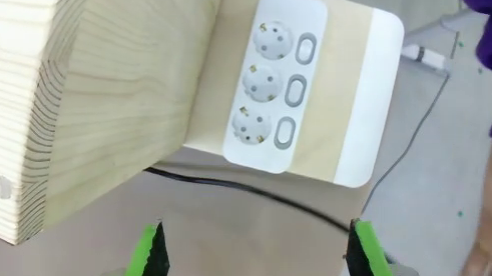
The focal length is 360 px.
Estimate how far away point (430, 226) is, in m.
1.38
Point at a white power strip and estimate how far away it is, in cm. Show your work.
Location: (291, 19)
Opposite edges: (242, 64), (312, 82)
Apparent size = sqrt((312 - 242)^2 + (82 - 64)^2) = 72 px
Physical size ≈ 6.9 cm
Distance from the camera = focal length * physical size / apparent size = 360 * 6.9 / 72 = 34.5 cm
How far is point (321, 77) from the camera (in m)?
0.38
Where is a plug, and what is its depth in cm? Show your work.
Location: (251, 124)
Opposite edges: (232, 120), (270, 134)
Apparent size = sqrt((270 - 232)^2 + (134 - 120)^2) = 40 px
Physical size ≈ 3.8 cm
Distance from the camera = focal length * physical size / apparent size = 360 * 3.8 / 40 = 34.2 cm
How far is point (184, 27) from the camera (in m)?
0.26
